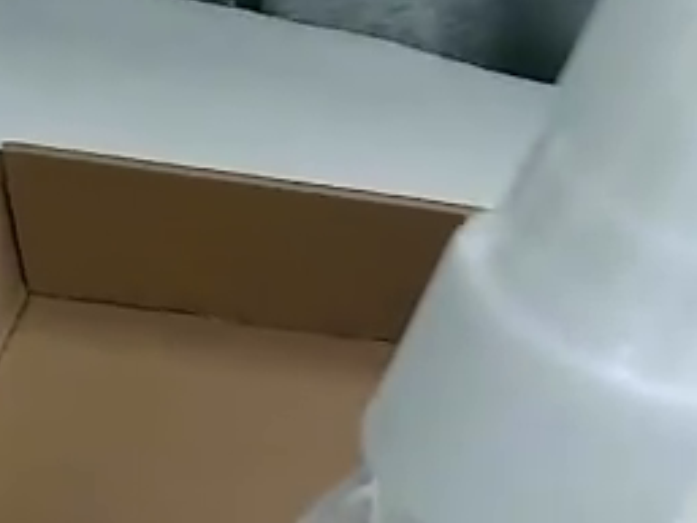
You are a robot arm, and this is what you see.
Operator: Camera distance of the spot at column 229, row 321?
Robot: About 37 centimetres
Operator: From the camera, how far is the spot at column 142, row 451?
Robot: About 33 centimetres
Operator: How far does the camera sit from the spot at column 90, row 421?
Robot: About 34 centimetres
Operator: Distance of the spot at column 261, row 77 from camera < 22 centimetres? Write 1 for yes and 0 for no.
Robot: 0
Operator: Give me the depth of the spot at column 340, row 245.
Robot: About 35 centimetres
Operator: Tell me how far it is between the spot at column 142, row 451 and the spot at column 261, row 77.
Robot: About 20 centimetres
